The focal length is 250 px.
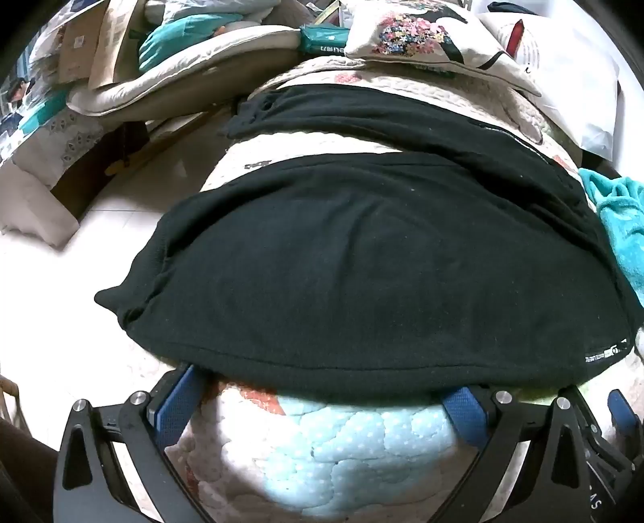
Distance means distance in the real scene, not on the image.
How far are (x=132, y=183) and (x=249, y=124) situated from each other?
2.719ft

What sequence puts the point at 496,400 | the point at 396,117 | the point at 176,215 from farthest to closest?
the point at 396,117 > the point at 176,215 > the point at 496,400

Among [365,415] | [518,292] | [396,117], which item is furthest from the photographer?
[396,117]

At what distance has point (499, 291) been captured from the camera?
0.378 ft

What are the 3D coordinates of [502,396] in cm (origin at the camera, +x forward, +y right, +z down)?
(6.4, 6.7, 4.6)

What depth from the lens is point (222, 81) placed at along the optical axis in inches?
13.14

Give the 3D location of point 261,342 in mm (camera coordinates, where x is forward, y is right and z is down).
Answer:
(100, -25, 30)

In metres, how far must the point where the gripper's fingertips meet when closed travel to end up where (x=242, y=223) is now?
0.08

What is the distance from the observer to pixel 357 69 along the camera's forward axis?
340 mm

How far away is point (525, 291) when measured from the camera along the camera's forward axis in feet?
0.38

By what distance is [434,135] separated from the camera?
0.606 feet

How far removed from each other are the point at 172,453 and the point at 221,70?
0.52m

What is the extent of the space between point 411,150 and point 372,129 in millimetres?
40

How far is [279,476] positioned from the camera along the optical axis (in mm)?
72

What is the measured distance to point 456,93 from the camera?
0.31 metres

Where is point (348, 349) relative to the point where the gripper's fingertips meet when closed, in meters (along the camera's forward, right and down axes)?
(-0.033, 0.011, -0.003)

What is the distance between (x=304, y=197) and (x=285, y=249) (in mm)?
42

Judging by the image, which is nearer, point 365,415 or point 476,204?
point 365,415

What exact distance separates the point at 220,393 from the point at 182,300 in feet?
0.17

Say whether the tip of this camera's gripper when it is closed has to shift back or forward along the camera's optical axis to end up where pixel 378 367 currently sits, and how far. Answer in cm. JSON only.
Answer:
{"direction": "back", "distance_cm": 3.9}

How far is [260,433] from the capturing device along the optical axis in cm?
8.2

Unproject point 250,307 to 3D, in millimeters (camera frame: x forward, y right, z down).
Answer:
(109, -32, 17)

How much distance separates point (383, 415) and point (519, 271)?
126 mm

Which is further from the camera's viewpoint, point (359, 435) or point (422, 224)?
point (422, 224)

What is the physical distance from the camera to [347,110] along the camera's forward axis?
0.22 meters

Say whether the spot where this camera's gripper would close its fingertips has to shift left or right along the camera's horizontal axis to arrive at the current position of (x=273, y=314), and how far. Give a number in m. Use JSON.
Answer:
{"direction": "left", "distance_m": 0.020}

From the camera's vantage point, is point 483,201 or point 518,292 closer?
point 518,292
